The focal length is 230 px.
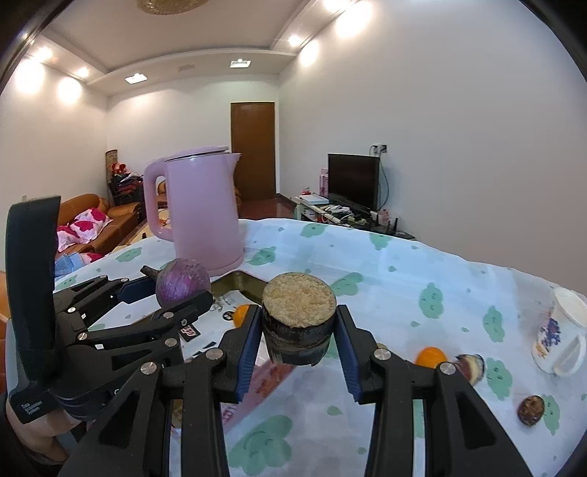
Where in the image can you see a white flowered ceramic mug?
(561, 330)

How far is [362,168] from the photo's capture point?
1.727 metres

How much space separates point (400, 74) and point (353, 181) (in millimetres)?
1056

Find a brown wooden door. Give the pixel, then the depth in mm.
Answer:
[252, 150], 4008 mm

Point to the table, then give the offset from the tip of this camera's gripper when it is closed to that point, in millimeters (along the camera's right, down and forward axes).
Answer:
[404, 279], offset (177, 7, 213)

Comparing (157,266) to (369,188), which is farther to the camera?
(369,188)

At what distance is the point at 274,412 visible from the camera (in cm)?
17.0

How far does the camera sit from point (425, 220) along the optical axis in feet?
4.475

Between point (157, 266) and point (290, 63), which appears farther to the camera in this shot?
point (290, 63)

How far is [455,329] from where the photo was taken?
25.0cm

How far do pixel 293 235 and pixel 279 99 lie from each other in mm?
4398

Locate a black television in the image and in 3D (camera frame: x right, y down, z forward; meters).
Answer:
[353,182], at (0.504, -0.627, 1.888)

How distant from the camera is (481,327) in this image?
0.241 metres

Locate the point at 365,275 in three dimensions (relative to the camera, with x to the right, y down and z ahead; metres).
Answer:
(0.118, 0.038, 0.370)

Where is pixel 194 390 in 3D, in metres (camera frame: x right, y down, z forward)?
(-0.032, 0.043, 0.056)

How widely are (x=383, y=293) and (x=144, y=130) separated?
185.82 inches

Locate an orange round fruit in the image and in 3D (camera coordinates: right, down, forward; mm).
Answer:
(430, 357), at (138, 108, 185)

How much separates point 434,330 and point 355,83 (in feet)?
7.521

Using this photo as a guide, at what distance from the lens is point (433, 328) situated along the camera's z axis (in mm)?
257

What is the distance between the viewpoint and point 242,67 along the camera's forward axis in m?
3.043

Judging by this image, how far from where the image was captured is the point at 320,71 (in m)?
2.170

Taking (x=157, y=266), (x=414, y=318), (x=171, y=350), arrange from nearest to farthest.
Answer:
(x=171, y=350), (x=414, y=318), (x=157, y=266)
